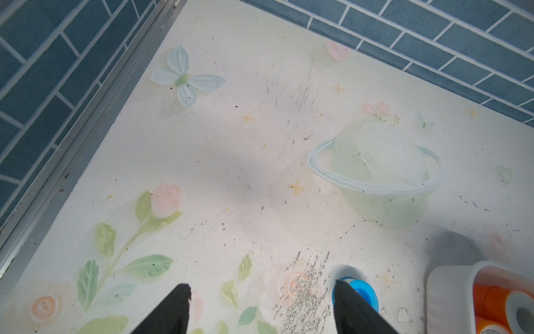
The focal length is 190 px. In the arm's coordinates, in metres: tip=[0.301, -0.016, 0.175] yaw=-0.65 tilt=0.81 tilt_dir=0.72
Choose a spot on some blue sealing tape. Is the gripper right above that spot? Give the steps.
Blue sealing tape: at (366, 289)
Spot straight below the gripper: (235, 260)
Gap right in the image ≈ 0.173 m
Gap up in the image ≈ -0.036 m
Image right, in the arm's axes = (cos(yaw), sin(yaw)) = (cos(-0.65), sin(-0.65)) = (0.796, -0.605)
Image up, in the arm's axes = (-sin(yaw), cos(yaw)) = (0.605, 0.796)
Move = gap right * image right + gap up * image up = 0.173 * (0.796, -0.605) + (-0.036) * (0.605, 0.796) = (0.116, -0.133) m
Goal = tip + move = (0.301, -0.016) + (0.116, -0.133) = (0.417, -0.149) m
Length of the move = sqrt(0.116^2 + (-0.133)^2) = 0.176 m
Lined up (within 0.02 m)? 0.176 >= 0.02, so no
